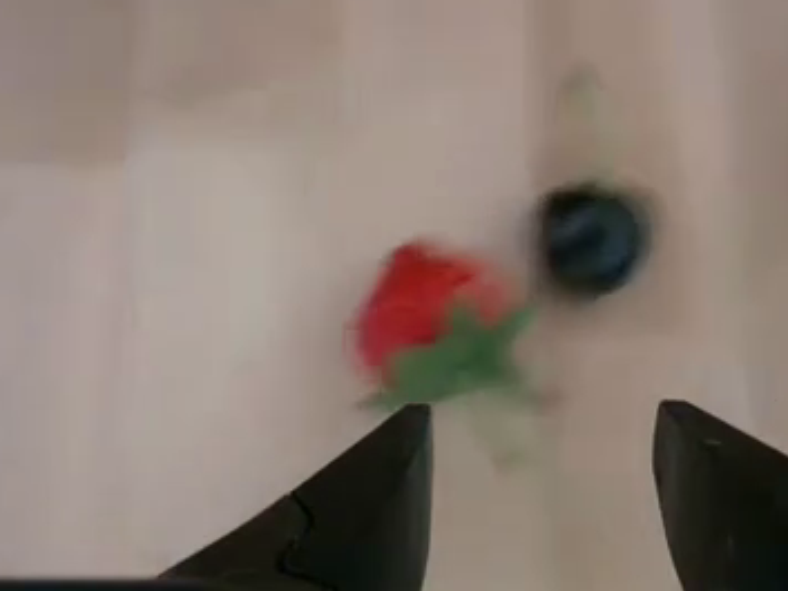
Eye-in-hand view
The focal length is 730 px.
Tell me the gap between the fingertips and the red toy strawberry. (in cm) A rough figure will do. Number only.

3

